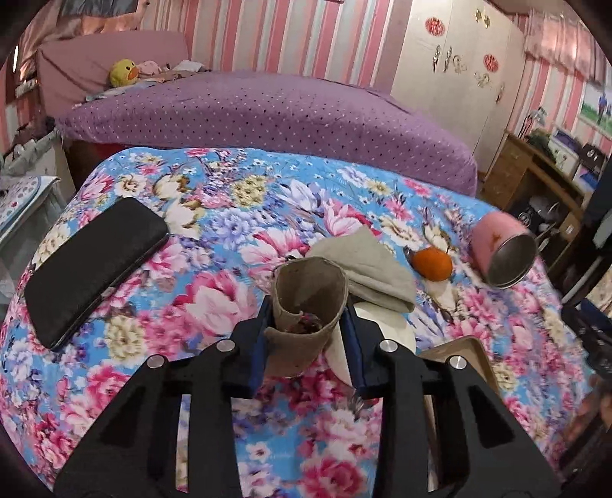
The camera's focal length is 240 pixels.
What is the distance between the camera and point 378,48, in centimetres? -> 186.4cm
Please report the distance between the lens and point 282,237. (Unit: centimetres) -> 19.9cm
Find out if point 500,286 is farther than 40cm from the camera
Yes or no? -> no
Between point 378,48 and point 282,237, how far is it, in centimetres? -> 284.6cm
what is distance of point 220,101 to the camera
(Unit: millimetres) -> 695mm
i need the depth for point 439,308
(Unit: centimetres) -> 17.8cm
